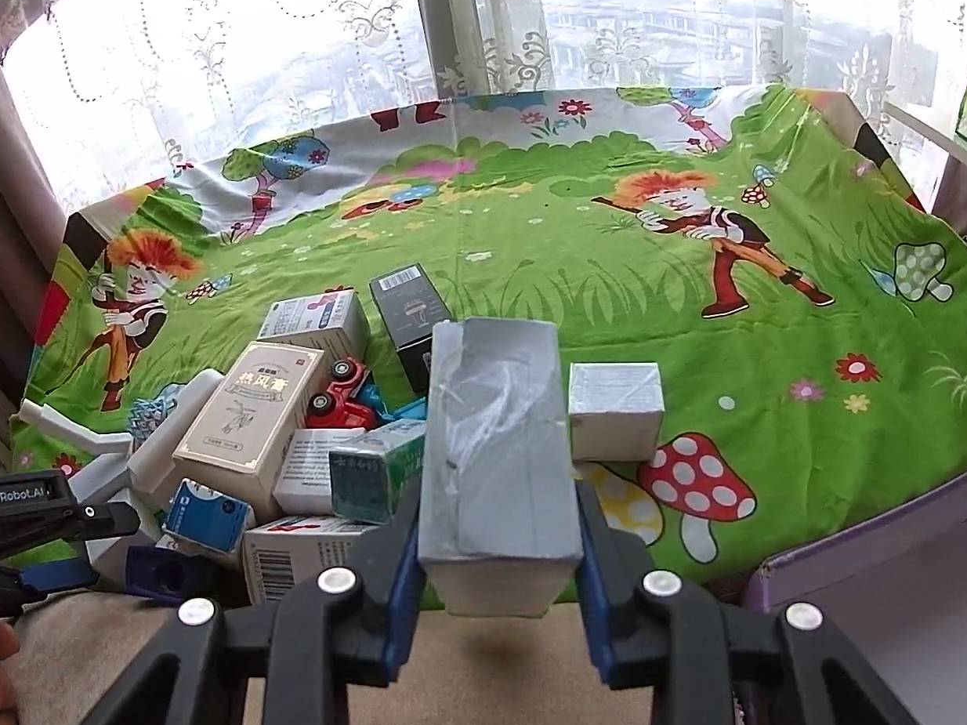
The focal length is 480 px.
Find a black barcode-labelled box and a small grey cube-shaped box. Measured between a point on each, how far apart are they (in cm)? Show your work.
Black barcode-labelled box: at (414, 316), depth ≈ 28.7 cm
Small grey cube-shaped box: at (615, 410), depth ≈ 21.5 cm
Offset across the image ≈ 11.6 cm
Depth offset = 28.7 - 21.5 = 7.2 cm
Total distance = √(offset across the image² + depth offset²) = √(11.6² + 7.2²) = 13.7 cm
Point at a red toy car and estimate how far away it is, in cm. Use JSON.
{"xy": [339, 398], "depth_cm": 25.6}
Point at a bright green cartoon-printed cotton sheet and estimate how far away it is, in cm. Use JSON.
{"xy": [653, 316], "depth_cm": 32.0}
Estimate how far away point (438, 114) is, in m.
0.607
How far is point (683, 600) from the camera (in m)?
0.073
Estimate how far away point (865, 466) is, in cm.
20.5
